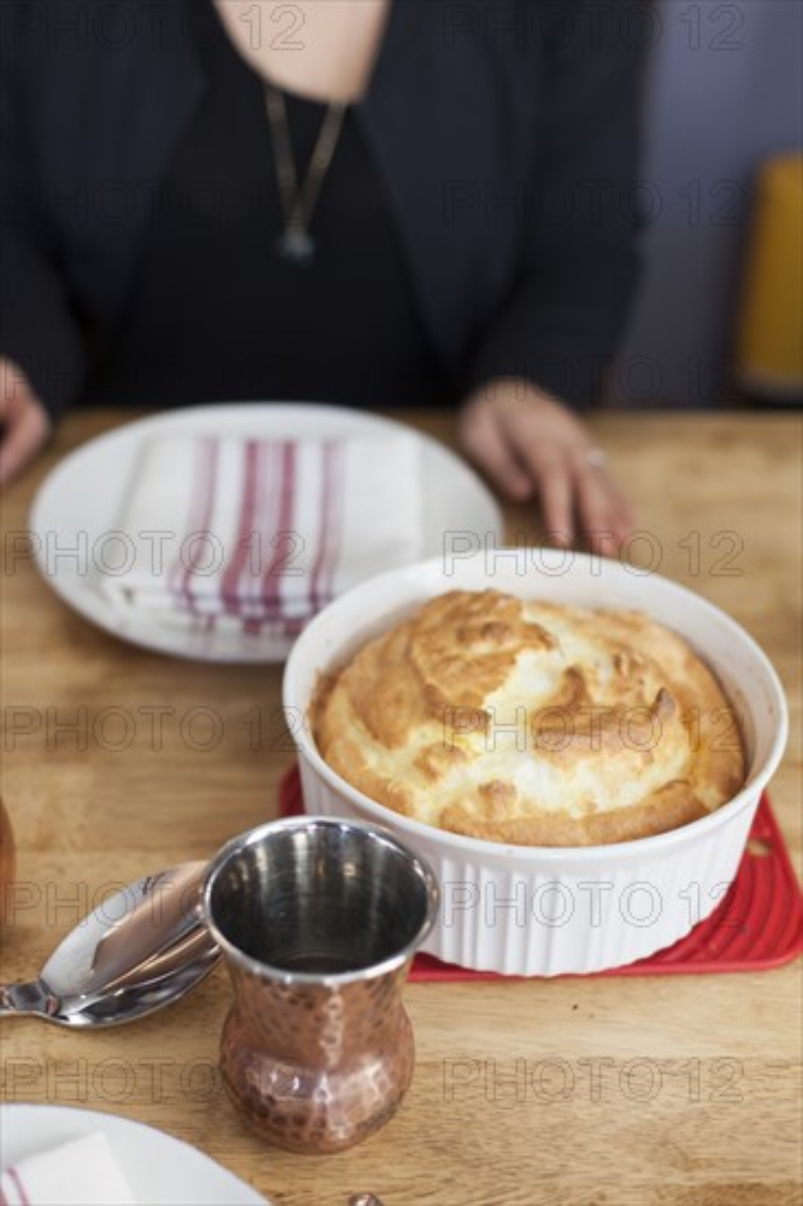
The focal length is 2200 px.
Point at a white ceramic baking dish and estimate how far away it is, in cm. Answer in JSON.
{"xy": [543, 878], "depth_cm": 89.4}
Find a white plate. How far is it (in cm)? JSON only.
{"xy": [110, 470], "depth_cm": 126.0}
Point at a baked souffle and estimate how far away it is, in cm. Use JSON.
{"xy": [532, 722], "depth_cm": 94.2}
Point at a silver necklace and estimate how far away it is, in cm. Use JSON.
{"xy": [288, 176], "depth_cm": 144.3}
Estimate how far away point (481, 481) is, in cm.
129.3
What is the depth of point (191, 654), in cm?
110.0
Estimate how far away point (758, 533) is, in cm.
123.0
